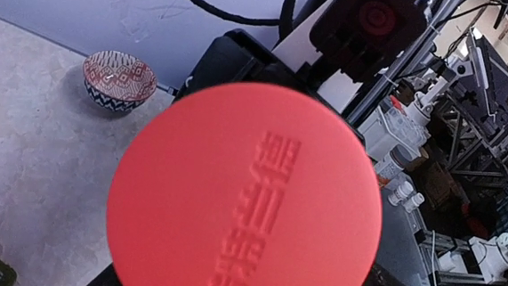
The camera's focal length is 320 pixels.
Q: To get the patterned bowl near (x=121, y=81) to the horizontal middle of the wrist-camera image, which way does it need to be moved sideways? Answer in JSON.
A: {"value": "right"}
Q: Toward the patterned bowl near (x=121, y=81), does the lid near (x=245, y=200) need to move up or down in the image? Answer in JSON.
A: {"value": "up"}
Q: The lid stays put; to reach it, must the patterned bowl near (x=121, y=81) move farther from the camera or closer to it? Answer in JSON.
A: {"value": "closer"}
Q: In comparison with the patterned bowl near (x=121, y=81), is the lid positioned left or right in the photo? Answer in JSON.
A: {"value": "right"}
